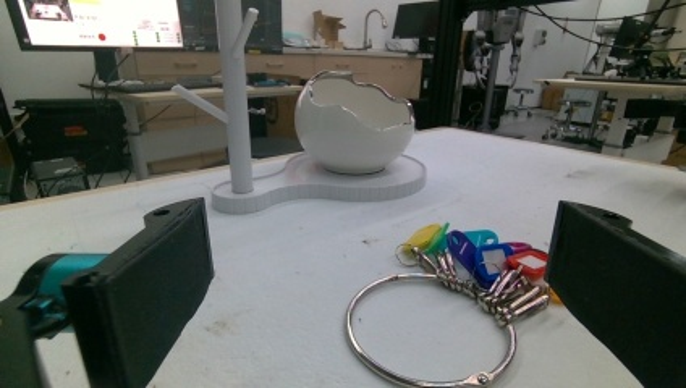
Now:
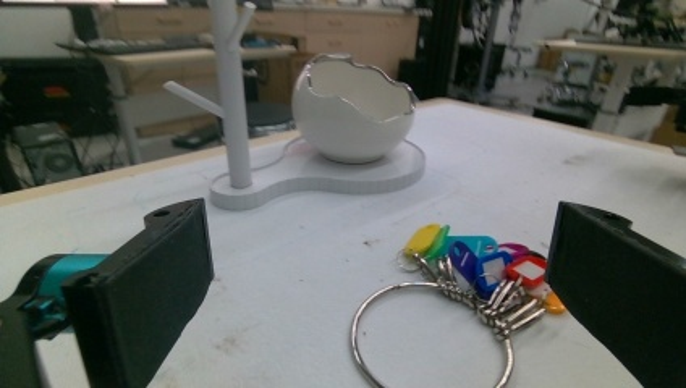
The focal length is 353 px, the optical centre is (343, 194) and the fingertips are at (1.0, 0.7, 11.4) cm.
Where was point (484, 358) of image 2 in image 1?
[485, 342]
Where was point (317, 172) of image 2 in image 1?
[319, 180]
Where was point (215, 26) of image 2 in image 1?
[221, 32]
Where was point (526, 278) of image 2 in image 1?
[528, 267]
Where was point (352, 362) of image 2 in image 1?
[346, 344]
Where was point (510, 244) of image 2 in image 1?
[513, 243]
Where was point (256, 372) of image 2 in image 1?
[245, 352]
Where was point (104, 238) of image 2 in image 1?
[104, 235]
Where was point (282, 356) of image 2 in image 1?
[273, 338]
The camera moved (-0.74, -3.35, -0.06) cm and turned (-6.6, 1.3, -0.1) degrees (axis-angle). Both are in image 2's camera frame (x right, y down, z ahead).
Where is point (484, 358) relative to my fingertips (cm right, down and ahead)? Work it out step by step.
Same point in image 1: (485, 342)
Lens distortion: small
With the camera's turn undone = (485, 342) rotated by (6.6, -1.3, 0.1) degrees = (470, 295)
Shift in y = 295 - 358 = -63 px
Pixels from centre = 295 - 194 = 101 px
Depth = (focal length · move down - pixels from centre · move ahead) / shift = (353 · (-3.35) - 101 · (-0.06)) / (-63) = (-1182.55 - (-6.06)) / (-63) = -1176.49 / (-63) = 18.7 cm
Right of the camera = (x - centre x) · depth / focal length = (484 - 343) · 18.7 / 353 = 7.5 cm
Down from the camera = (y - centre y) · depth / focal length = (358 - 194) · 18.7 / 353 = 8.7 cm
From the fingertips = (right, down, depth) - fingertips = (7.5, 8.7, 18.7) - (1.0, 0.7, 11.4) = (6.5, 8.0, 7.3) cm
Between the fingers? no
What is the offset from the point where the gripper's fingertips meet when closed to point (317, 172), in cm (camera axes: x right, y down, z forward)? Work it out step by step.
Same point in image 1: (319, 180)
Lens distortion: small
With the camera's turn undone = (319, 180) rotated by (6.6, -1.3, 0.1) degrees = (311, 139)
Shift in y = 139 - 172 = -33 px
Pixels from centre = 139 - 194 = -55 px
Depth = (focal length · move down - pixels from centre · move ahead) / shift = (353 · (-3.35) - (-55) · (-0.06)) / (-33) = (-1182.55 - 3.3) / (-33) = -1185.85 / (-33) = 35.9 cm
Right of the camera = (x - centre x) · depth / focal length = (317 - 343) · 35.9 / 353 = -2.6 cm
Down from the camera = (y - centre y) · depth / focal length = (172 - 194) · 35.9 / 353 = -2.2 cm
From the fingertips = (right, down, depth) - fingertips = (-2.6, -2.2, 35.9) - (1.0, 0.7, 11.4) = (-3.6, -2.9, 24.5) cm
Between the fingers? no
